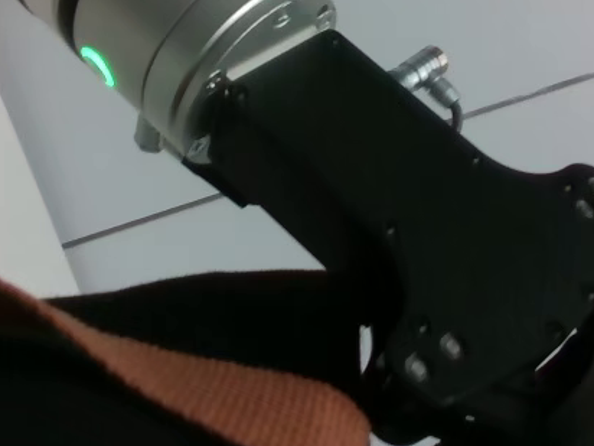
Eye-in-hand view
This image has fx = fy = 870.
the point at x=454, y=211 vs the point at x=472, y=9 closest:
the point at x=454, y=211
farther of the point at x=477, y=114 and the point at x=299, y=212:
the point at x=477, y=114
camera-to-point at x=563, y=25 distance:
62 cm
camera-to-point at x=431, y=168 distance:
19 cm
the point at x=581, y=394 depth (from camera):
18 cm
